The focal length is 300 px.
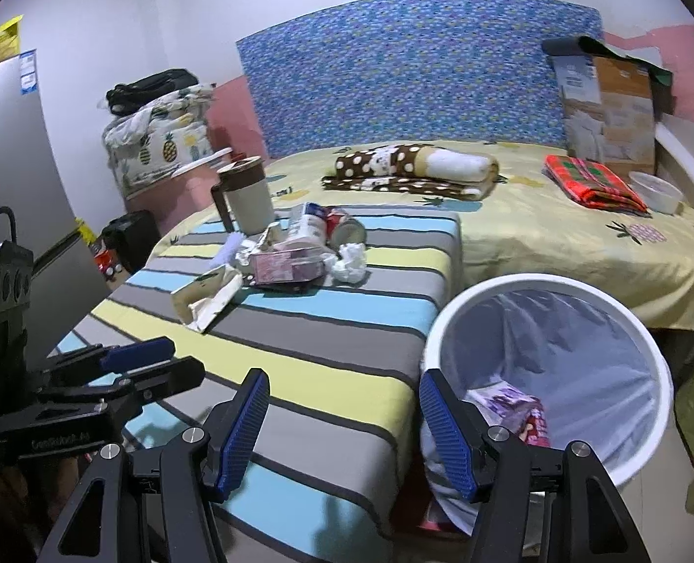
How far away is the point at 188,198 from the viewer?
117.9 centimetres

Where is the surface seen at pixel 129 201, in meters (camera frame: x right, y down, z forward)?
(-1.126, -0.438, 1.238)

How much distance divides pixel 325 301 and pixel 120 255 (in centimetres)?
128.1

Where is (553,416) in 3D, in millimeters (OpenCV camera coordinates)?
(245, 153, 268)

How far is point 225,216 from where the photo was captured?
0.491 m

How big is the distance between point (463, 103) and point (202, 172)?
123.8 cm

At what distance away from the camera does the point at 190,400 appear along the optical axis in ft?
0.776

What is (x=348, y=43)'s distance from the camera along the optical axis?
115.6 centimetres

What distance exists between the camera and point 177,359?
143 millimetres

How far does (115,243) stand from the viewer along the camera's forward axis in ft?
3.531

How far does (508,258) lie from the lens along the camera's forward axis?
0.536m

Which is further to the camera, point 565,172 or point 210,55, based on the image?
point 210,55

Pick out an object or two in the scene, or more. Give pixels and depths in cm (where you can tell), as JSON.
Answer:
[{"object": "beige paper bag", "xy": [209, 298], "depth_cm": 35.0}, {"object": "white bin", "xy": [644, 347]}, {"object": "spotted blanket", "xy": [412, 170], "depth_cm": 77.8}, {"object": "bed", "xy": [569, 249], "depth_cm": 47.6}, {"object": "pink carton", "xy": [288, 266], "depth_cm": 33.4}, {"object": "pink packet", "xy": [516, 406], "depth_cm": 24.8}]

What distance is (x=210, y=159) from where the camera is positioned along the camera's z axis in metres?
1.207

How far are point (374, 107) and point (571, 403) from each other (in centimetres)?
148.0

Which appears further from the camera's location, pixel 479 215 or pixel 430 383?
pixel 479 215

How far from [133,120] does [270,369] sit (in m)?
1.318

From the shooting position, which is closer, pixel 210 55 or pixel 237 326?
pixel 237 326
